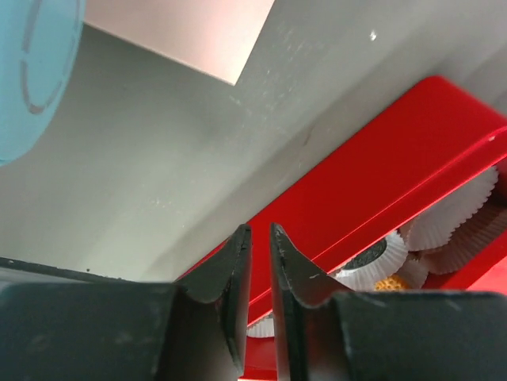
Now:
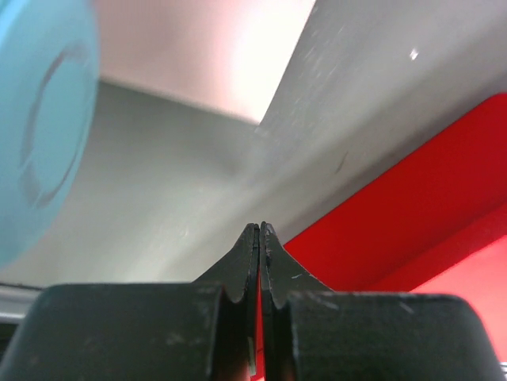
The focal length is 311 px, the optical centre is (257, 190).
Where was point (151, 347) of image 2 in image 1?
on the gripper
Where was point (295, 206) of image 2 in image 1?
[265, 180]
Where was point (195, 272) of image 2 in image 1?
[165, 247]
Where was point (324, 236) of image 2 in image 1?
[292, 208]
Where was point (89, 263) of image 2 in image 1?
[57, 232]
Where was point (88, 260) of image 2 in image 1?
[56, 229]
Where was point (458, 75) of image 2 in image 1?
[411, 59]
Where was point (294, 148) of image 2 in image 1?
[265, 119]
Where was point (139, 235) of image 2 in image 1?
[110, 203]
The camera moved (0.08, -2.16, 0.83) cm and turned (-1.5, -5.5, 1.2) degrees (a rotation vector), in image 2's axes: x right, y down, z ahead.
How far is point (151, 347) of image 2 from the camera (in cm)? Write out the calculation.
Same point in image 1: it moves with the camera, so can't triangulate
Estimated depth ~ 3.1 cm
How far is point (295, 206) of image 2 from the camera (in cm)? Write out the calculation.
Same point in image 1: (265, 180)
Lens distortion: small
Corrected for the turn = (265, 180) rotated by (1.5, 5.5, -1.2) degrees = (295, 171)
Shift in y = 171 - 206 = -35 px
Pixels from centre = 171 - 190 = -19 px
Depth = (focal length * move down - pixels from centre * move ahead) / shift = (311 * (-2.16) - (-19) * 0.83) / (-35) = (-671.76 - (-15.77)) / (-35) = -655.99 / (-35) = 18.7 cm
